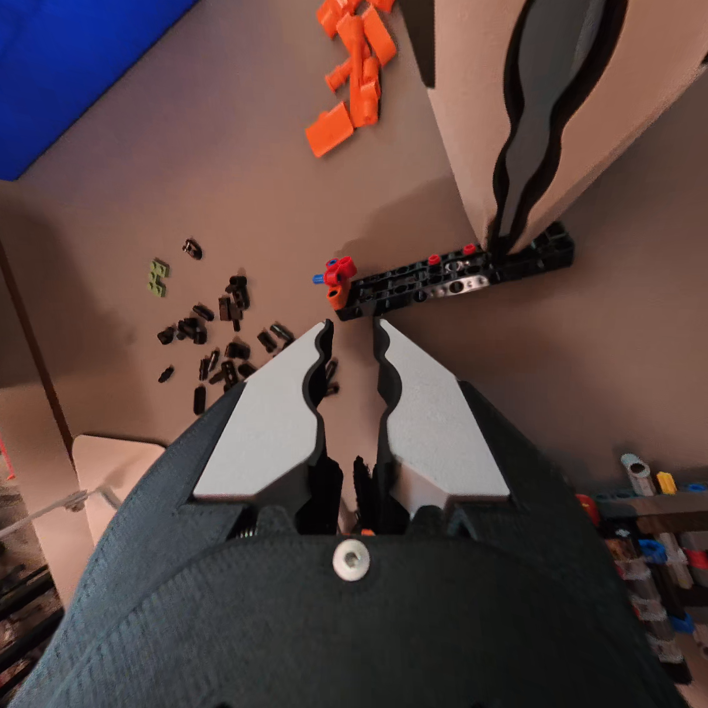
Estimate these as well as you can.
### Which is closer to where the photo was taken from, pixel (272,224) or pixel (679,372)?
pixel (679,372)

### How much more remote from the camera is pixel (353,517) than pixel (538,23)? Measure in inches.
3.0 in

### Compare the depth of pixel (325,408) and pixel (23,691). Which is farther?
pixel (325,408)

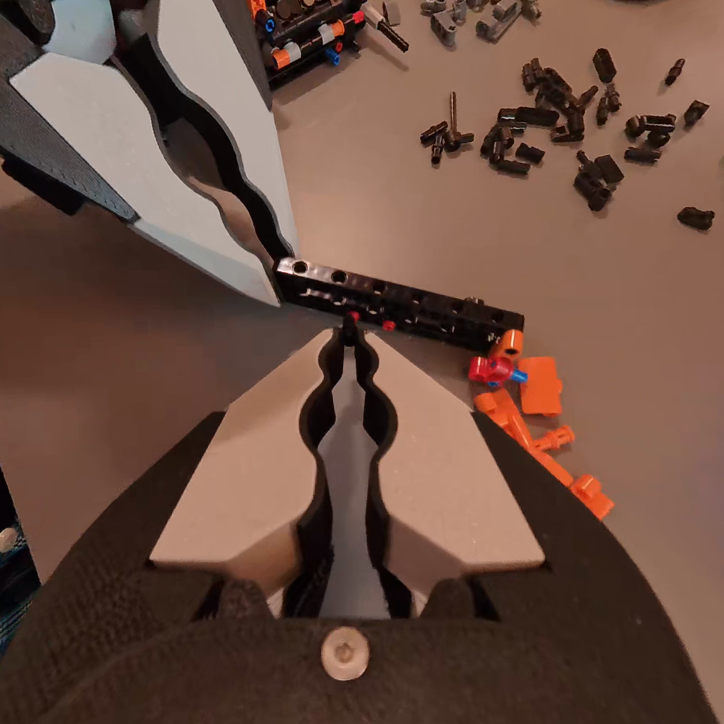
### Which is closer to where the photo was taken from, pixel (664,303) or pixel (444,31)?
pixel (664,303)

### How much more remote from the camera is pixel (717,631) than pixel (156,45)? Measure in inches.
1.0 in

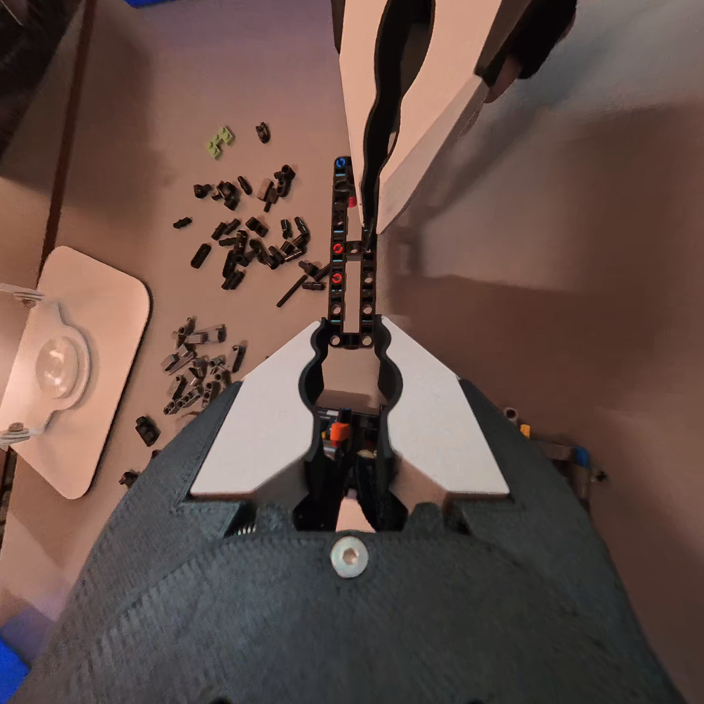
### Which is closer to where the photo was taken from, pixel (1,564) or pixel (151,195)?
pixel (151,195)

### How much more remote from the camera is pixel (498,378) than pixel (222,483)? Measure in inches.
4.4 in

